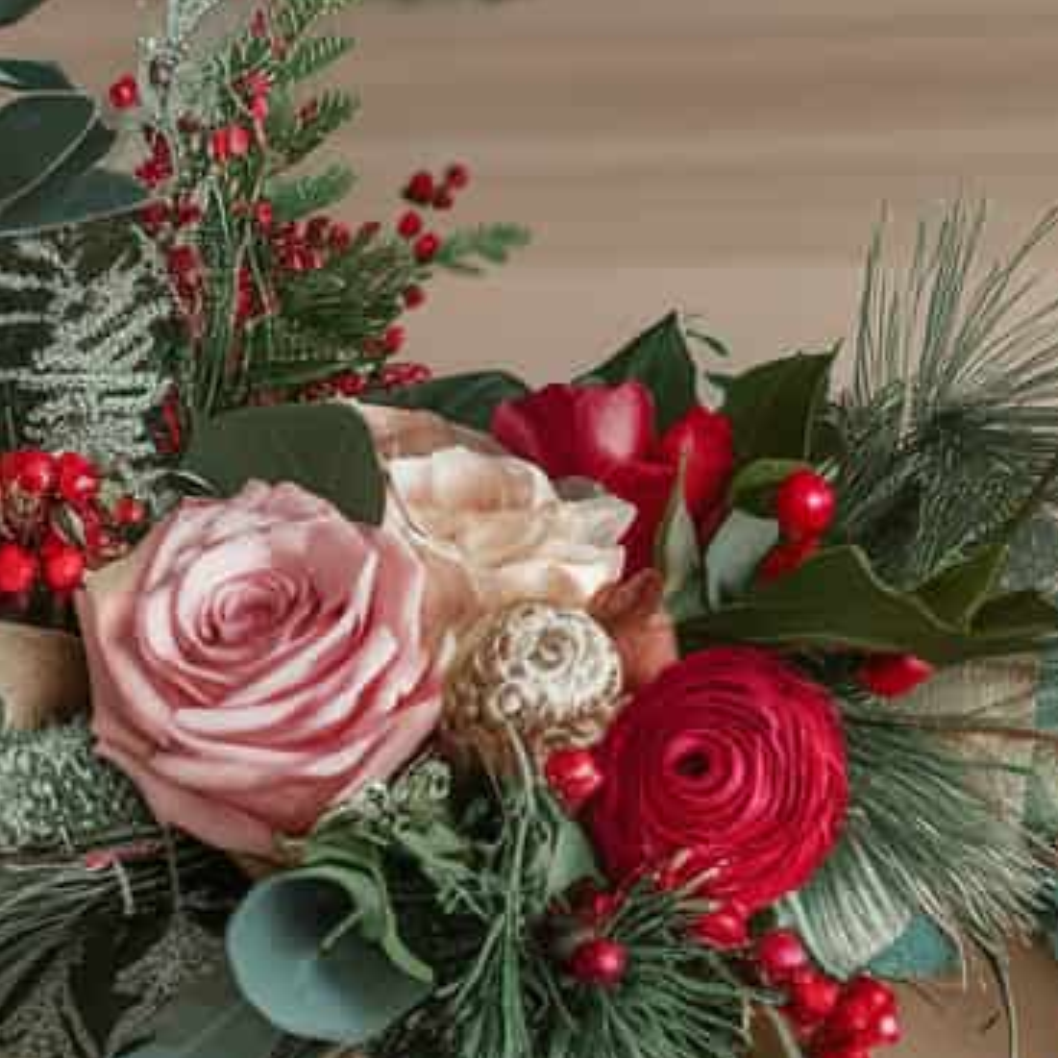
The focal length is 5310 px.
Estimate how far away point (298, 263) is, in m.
1.275
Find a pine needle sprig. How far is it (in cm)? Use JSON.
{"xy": [1010, 410], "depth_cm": 127.4}
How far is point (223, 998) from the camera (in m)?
1.158
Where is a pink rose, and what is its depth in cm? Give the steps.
Position in the image: (258, 664)
Opposite edges: (142, 794), (379, 531)
Size in pixels = √((379 − 142)² + (794 − 531)²) = 354 px
True size ≈ 7.7 cm
Depth = focal length × true size / size in pixels = 5310 × 7.7 / 354 = 115.5 cm
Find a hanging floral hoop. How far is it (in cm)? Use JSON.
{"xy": [295, 687], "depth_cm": 115.0}
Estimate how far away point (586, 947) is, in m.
1.154
